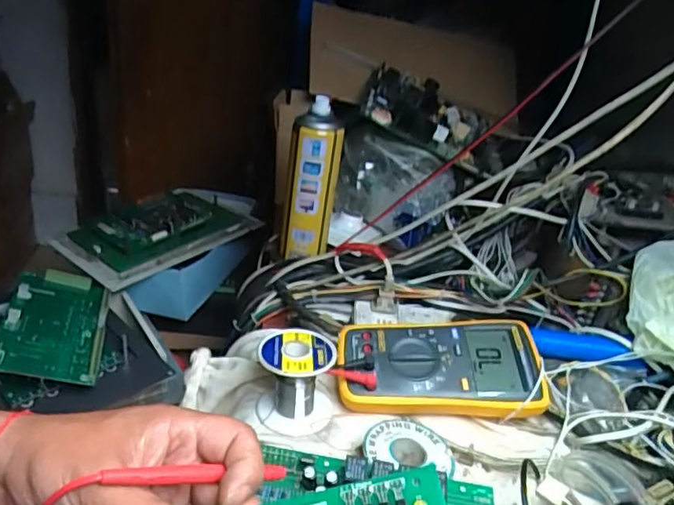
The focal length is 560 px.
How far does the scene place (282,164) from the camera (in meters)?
0.87

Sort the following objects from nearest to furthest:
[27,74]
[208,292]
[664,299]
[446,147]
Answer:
[664,299] → [446,147] → [208,292] → [27,74]

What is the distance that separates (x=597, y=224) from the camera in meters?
0.65

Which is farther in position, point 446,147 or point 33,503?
point 446,147

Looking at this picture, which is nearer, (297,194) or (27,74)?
(297,194)

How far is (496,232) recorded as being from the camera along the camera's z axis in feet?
2.31

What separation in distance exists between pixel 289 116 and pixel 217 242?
24.5cm

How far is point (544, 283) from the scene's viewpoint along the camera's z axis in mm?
632

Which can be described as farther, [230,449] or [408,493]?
[230,449]

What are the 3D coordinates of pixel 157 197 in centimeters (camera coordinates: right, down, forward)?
(-32.9, -10.1, 100.0)

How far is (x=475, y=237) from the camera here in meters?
0.70

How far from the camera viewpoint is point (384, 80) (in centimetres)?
90.7

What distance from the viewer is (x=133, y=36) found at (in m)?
1.09

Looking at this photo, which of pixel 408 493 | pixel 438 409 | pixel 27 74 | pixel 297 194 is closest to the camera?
pixel 408 493

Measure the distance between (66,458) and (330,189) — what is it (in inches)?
20.06

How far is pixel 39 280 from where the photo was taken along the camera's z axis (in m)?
0.73

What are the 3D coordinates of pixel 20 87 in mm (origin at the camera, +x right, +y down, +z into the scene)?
(-878, -459, 1487)

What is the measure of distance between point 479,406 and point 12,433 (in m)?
0.36

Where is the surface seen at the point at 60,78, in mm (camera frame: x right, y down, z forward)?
(-767, -483, 1496)

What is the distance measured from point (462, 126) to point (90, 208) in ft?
4.53

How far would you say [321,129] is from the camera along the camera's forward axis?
0.67 metres

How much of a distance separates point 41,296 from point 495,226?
58.9 cm

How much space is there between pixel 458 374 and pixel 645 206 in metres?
0.34
